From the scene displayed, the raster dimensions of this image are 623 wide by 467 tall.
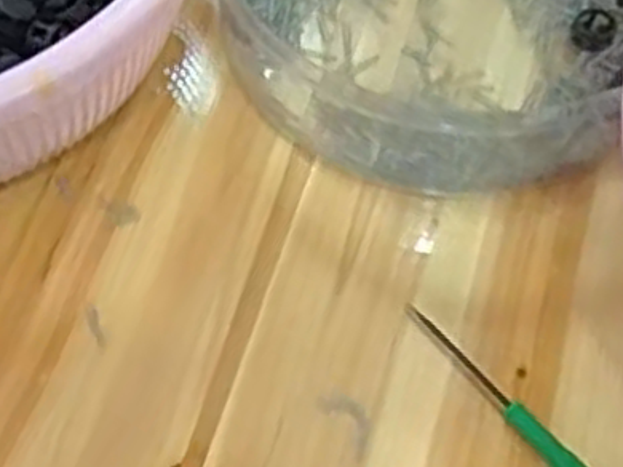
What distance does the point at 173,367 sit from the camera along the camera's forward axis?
0.37 m

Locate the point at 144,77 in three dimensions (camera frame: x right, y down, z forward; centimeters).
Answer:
(-7.1, -6.6, 43.1)

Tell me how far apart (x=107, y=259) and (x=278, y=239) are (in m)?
0.07

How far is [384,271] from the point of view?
39.2 centimetres

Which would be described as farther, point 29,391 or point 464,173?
point 464,173

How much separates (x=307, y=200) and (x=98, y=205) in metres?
0.08

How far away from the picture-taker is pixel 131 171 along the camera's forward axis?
0.41 meters

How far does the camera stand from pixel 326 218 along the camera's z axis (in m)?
0.41

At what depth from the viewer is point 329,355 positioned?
376 mm

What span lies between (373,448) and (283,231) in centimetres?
9.1

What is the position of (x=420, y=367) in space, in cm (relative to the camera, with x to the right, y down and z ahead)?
(3.8, 4.8, 37.4)

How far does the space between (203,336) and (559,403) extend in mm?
127

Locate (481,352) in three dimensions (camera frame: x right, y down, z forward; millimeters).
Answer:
(60, 42, 377)

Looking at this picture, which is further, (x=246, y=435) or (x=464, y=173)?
(x=464, y=173)

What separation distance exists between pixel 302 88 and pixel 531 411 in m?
0.16

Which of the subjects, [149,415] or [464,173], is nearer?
[149,415]

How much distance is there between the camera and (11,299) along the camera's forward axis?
0.38m

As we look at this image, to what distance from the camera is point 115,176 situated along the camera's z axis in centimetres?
41.2

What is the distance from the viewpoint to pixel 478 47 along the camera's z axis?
0.44 m

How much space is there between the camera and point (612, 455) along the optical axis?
0.36 metres

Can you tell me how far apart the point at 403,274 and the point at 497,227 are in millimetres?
41
